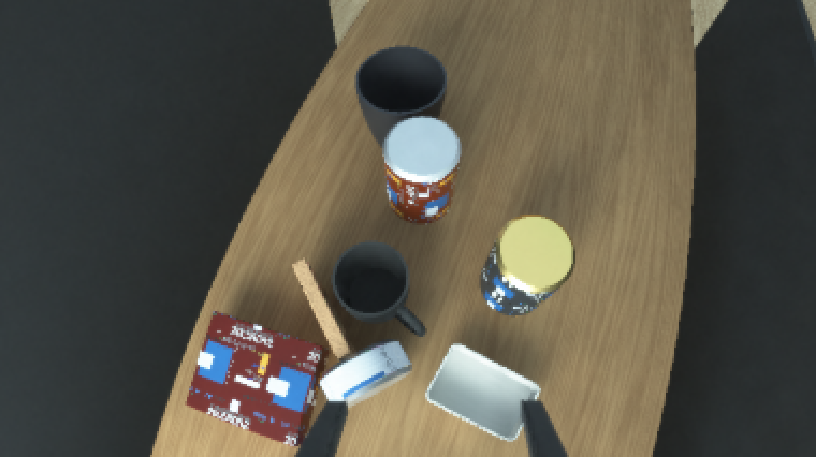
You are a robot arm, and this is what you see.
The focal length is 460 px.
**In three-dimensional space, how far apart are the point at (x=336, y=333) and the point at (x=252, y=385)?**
106 mm

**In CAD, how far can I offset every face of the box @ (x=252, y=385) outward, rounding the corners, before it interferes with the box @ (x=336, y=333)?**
10 mm

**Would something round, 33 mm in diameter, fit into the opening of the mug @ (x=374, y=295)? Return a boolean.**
True

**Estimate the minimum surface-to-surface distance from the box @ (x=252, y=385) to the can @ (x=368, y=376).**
10 mm

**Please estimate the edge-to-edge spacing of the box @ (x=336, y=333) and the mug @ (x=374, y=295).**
11 mm

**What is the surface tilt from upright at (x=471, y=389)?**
90°

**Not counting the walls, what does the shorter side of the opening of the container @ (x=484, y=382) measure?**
60 mm

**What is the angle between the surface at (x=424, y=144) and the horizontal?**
0°

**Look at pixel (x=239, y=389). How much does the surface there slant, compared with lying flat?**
0°

